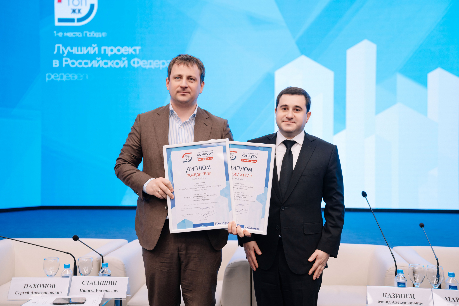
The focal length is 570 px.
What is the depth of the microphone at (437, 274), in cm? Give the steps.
Edges: (421, 222), (438, 279)
Physical size across the view ~ 32.3 cm
Apparent size = sqrt((438 - 421)**2 + (279 - 222)**2) = 59 px
Depth = focal length * physical size / apparent size = 570 * 32.3 / 59 = 312.1 cm
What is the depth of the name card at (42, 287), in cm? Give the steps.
Edges: (9, 289), (69, 288)
Physical size across the view ~ 31.0 cm
Apparent size = sqrt((69 - 9)**2 + (289 - 288)**2) = 60 px
Depth = focal length * physical size / apparent size = 570 * 31.0 / 60 = 294.5 cm
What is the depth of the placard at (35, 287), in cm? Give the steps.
Edges: (9, 289), (69, 289)
Physical size across the view ~ 31.0 cm
Apparent size = 69 - 9 = 60 px
Depth = focal length * physical size / apparent size = 570 * 31.0 / 60 = 294.5 cm
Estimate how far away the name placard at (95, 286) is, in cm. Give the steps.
Edges: (70, 285), (127, 288)
Physical size across the view ~ 29.3 cm
Apparent size = sqrt((127 - 70)**2 + (288 - 285)**2) = 57 px
Depth = focal length * physical size / apparent size = 570 * 29.3 / 57 = 293.0 cm
